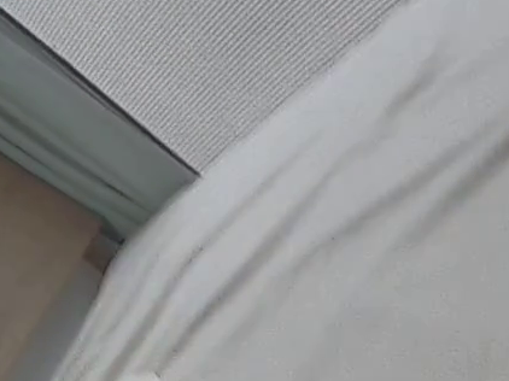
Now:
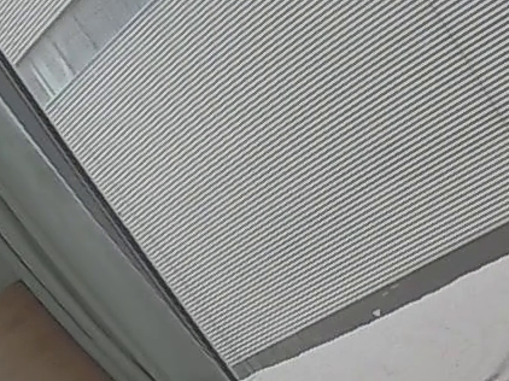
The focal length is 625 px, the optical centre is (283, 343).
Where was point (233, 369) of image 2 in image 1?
[197, 167]
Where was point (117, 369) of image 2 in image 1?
[88, 195]
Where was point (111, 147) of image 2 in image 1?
out of view
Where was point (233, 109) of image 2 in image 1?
out of view
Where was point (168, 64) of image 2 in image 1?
out of view
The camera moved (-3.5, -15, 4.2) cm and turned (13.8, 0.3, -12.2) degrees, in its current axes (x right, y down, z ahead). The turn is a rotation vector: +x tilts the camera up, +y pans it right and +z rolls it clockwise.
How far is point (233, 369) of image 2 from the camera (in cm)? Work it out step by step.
Match in image 1: (197, 167)
Lens distortion: small
Without the rotation = (197, 167) rotated by (-13.8, -0.3, 12.2) degrees = (219, 307)
Parallax in y = 307 - 369 = -62 px
Pixels from centre = 307 - 343 = -36 px
Depth = (focal length * move down - pixels from centre * move ahead) / parallax = (625 * (-15) - (-36) * 4.2) / (-62) = (-9375 - (-151.2)) / (-62) = -9223.8 / (-62) = 148.8 cm
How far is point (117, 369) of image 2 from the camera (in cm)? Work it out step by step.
Match in image 1: (88, 195)
Lens distortion: too large to triangulate
Depth ≈ 148.7 cm
